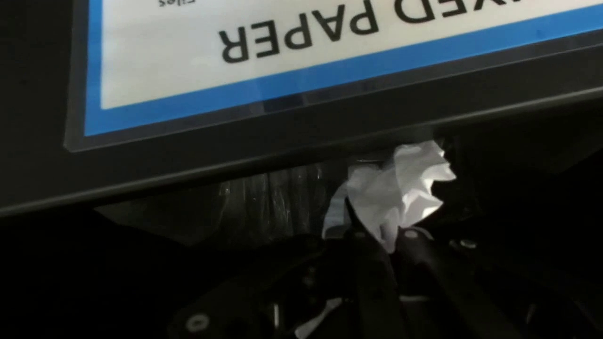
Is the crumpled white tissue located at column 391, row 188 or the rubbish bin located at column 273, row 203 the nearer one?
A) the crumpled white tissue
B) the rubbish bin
A

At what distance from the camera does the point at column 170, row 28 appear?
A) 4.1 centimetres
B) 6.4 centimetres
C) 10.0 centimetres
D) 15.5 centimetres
D

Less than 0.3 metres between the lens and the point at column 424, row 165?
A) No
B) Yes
B

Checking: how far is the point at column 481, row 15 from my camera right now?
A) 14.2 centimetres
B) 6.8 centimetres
A

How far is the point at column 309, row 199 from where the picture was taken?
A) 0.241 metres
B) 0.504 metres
B

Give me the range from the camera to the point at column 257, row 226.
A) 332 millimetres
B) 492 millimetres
B

